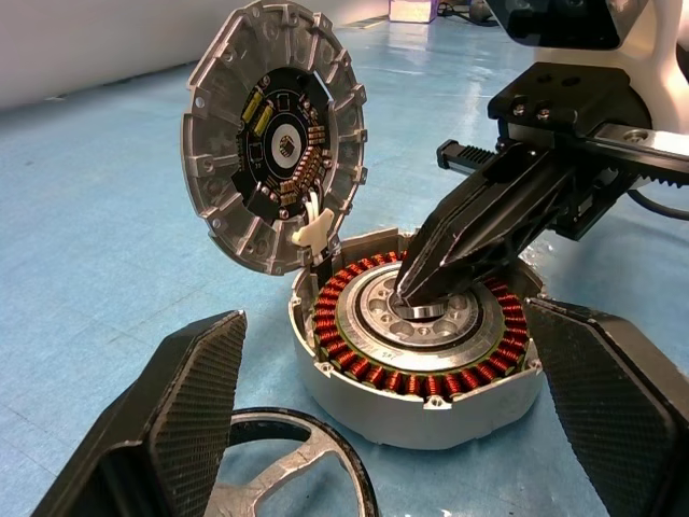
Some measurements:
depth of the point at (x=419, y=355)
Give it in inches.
5.4 in
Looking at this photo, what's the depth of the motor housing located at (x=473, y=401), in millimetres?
119 mm
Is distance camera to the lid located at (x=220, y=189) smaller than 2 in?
no
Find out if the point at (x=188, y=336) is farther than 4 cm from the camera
yes
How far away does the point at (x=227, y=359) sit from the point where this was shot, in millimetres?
92 mm
